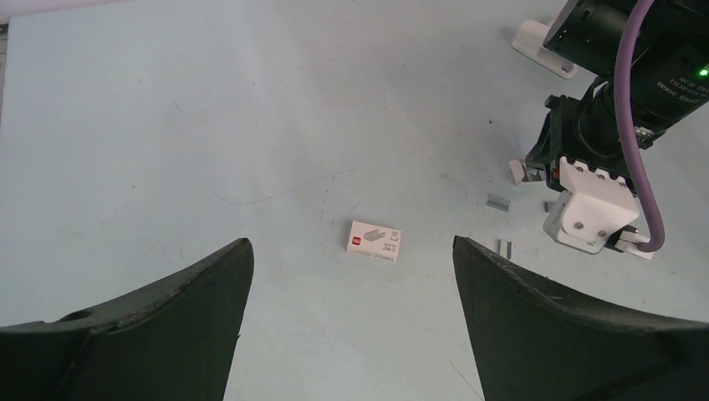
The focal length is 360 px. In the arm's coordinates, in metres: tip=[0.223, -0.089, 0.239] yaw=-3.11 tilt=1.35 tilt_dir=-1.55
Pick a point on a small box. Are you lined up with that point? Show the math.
Small box: at (375, 241)
Where the gripper would land if it went straight down: (342, 325)
Offset right in the image ≈ 0.035 m
Offset up in the image ≈ 0.083 m
Image right, in the arm's axes = (cos(yaw), sin(yaw)) = (cos(-3.11), sin(-3.11)) = (-1.000, -0.032)
Image up, in the arm's axes = (-sin(yaw), cos(yaw)) = (0.032, -1.000)
Move = offset right * image right + offset up * image up = 0.035 * (-1.000, -0.032) + 0.083 * (0.032, -1.000) = (-0.032, -0.084) m
New position = tip + move = (0.223, -0.089) + (-0.032, -0.084) = (0.191, -0.173) m
Distance to move = sqrt((-0.032)^2 + (-0.084)^2) = 0.090 m
Lined up (within 0.02 m)? 0.090 >= 0.02, so no
